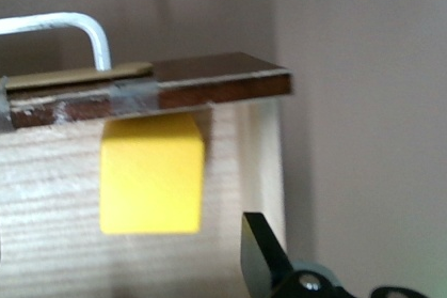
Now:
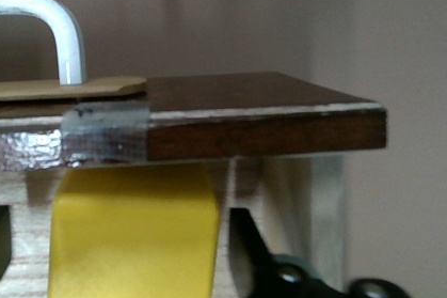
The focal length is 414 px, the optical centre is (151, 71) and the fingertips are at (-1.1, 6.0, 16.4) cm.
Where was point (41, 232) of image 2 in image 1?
[83, 174]
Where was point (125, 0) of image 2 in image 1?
[125, 1]
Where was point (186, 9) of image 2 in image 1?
[174, 3]
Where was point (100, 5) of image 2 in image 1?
[106, 7]
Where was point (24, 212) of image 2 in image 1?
[70, 161]
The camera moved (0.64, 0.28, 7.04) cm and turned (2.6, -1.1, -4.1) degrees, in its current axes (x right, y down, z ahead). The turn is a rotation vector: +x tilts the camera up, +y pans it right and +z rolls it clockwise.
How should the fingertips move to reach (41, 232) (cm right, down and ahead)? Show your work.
In image 1: (83, 174)
Lens distortion: small
Corrected for the turn = (83, 174) rotated by (-2.6, 1.1, 4.1) degrees = (82, 189)
Disparity in y = 189 - 232 = -43 px
Pixels from centre = 189 - 71 = 118 px
Depth = (focal length * move down - pixels from centre * move ahead) / disparity = (414 * 0.28 - 118 * 7.04) / (-43) = (115.92 - 830.72) / (-43) = -714.8 / (-43) = 16.6 cm
Right of the camera = (x - centre x) * depth / focal length = (41 - 151) * 16.6 / 414 = -4.4 cm
Down from the camera = (y - centre y) * depth / focal length = (232 - 71) * 16.6 / 414 = 6.5 cm
Offset = (right, down, depth) - fingertips = (-4.4, 6.5, 16.6) - (-1.1, 6.0, 16.4) = (-3.3, 0.5, 0.2) cm
If I closed now, would that point be between the fingertips? maybe
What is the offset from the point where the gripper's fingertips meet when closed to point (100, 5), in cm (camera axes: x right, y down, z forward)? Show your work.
In image 1: (106, 7)
Lens distortion: small
Corrected for the turn = (106, 7) rotated by (-2.6, 1.1, 4.1) degrees = (118, 23)
Disparity in x = 118 - 100 = 18 px
Pixels from centre = 118 - 151 = -33 px
Depth = (focal length * move right - pixels from centre * move ahead) / disparity = (414 * 0.64 - (-33) * 7.04) / 18 = (264.96 - (-232.32)) / 18 = 497.28 / 18 = 27.6 cm
Right of the camera = (x - centre x) * depth / focal length = (100 - 151) * 27.6 / 414 = -3.4 cm
Down from the camera = (y - centre y) * depth / focal length = (5 - 71) * 27.6 / 414 = -4.4 cm
Offset = (right, down, depth) - fingertips = (-3.4, -4.4, 27.6) - (-1.1, 6.0, 16.4) = (-2.3, -10.4, 11.2) cm
If I closed now, would that point be between the fingertips? no
